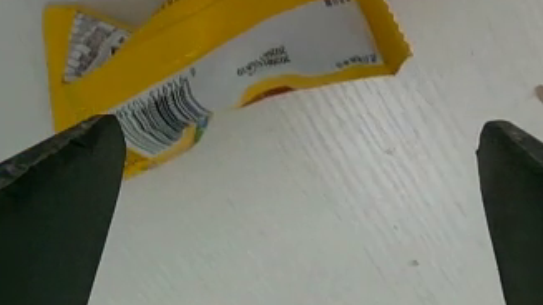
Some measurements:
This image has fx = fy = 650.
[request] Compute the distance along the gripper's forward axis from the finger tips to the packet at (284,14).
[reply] Looks like 1.5 inches.
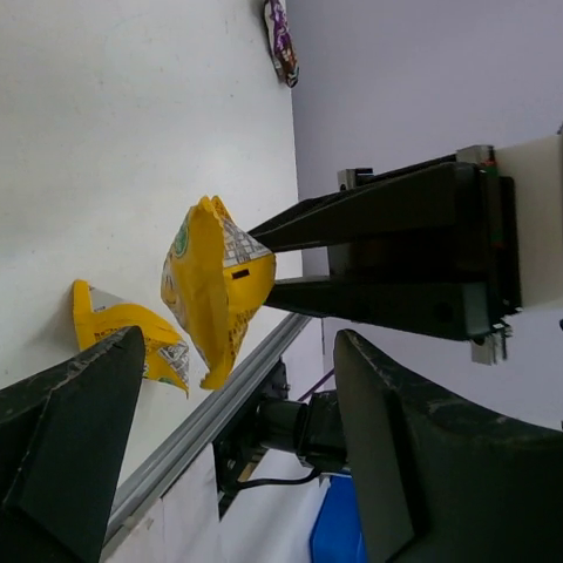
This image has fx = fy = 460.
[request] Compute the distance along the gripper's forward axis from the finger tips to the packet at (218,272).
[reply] Looks like 0.5 inches.
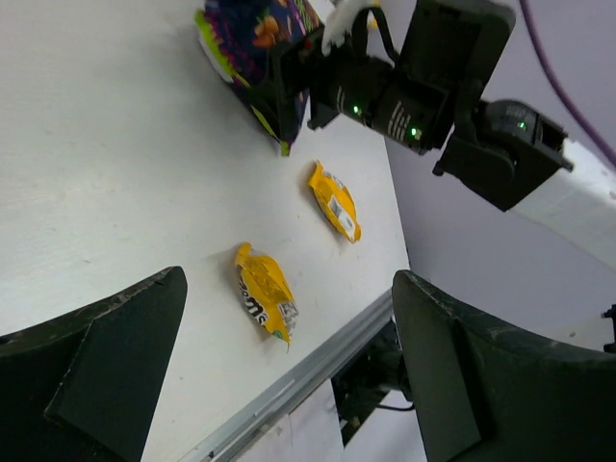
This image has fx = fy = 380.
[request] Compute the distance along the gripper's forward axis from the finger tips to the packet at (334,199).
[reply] Looks like 11.8 inches.
